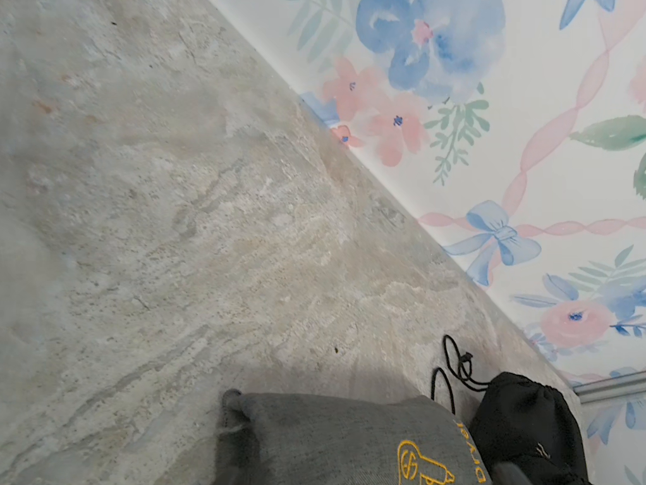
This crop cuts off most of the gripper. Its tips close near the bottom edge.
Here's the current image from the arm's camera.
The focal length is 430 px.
the grey cloth pouch distance from fingertips = 21.4 cm.
